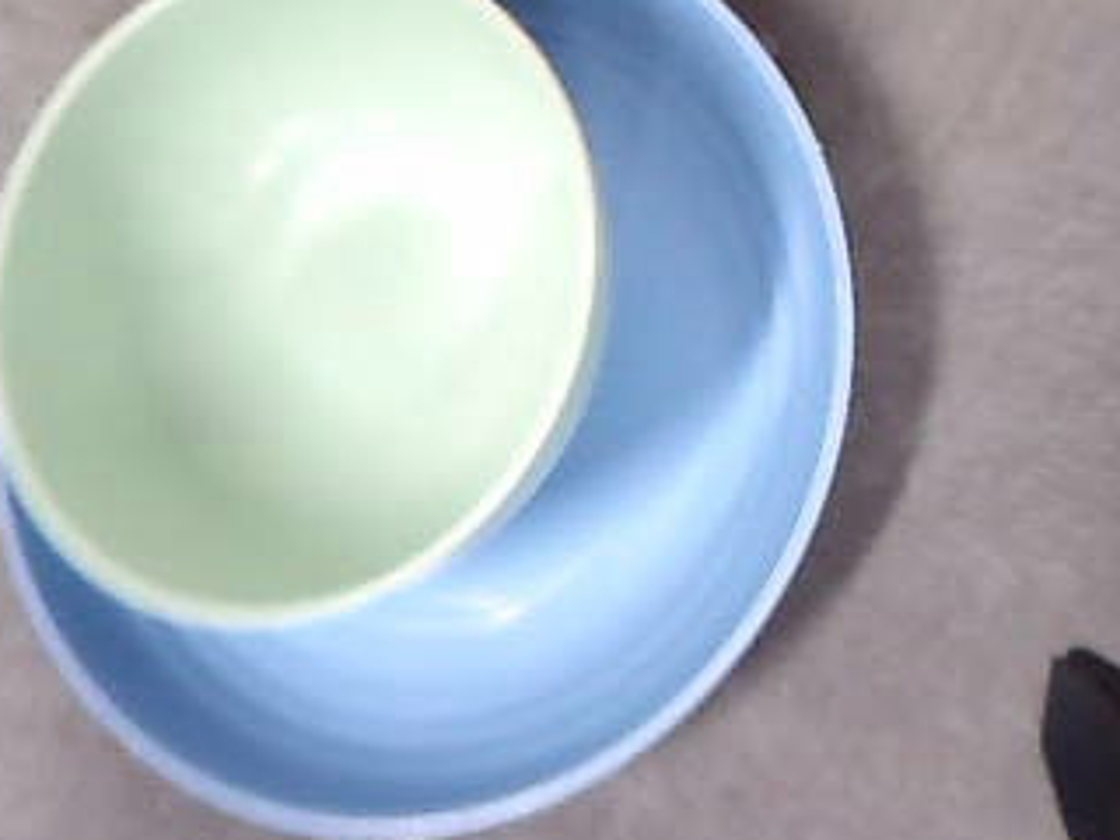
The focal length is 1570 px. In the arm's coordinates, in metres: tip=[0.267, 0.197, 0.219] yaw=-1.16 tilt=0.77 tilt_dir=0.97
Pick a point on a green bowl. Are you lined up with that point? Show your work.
Green bowl: at (292, 295)
Spot straight below the gripper: (959, 745)
Offset right in the image ≈ -0.137 m
Offset up in the image ≈ 0.097 m
Image right, in the arm's axes = (cos(yaw), sin(yaw)) = (cos(-1.16), sin(-1.16)) = (0.399, -0.917)
Image up, in the arm's axes = (-sin(yaw), cos(yaw)) = (0.917, 0.399)
Move = offset right * image right + offset up * image up = -0.137 * (0.399, -0.917) + 0.097 * (0.917, 0.399) = (0.034, 0.164) m
Goal = tip + move = (0.267, 0.197) + (0.034, 0.164) = (0.301, 0.361) m
Distance to move = sqrt(0.034^2 + 0.164^2) = 0.167 m
Lined up (within 0.02 m)? 0.167 >= 0.02, so no
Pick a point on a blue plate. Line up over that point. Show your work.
Blue plate: at (446, 708)
Spot straight below the gripper: (959, 745)
Offset right in the image ≈ -0.101 m
Offset up in the image ≈ 0.006 m
Image right, in the arm's axes = (cos(yaw), sin(yaw)) = (cos(-1.16), sin(-1.16)) = (0.399, -0.917)
Image up, in the arm's axes = (-sin(yaw), cos(yaw)) = (0.917, 0.399)
Move = offset right * image right + offset up * image up = -0.101 * (0.399, -0.917) + 0.006 * (0.917, 0.399) = (-0.035, 0.095) m
Goal = tip + move = (0.267, 0.197) + (-0.035, 0.095) = (0.232, 0.292) m
Distance to move = sqrt((-0.035)^2 + 0.095^2) = 0.101 m
Lined up to begin with (within 0.02 m)? 0.101 >= 0.02, so no
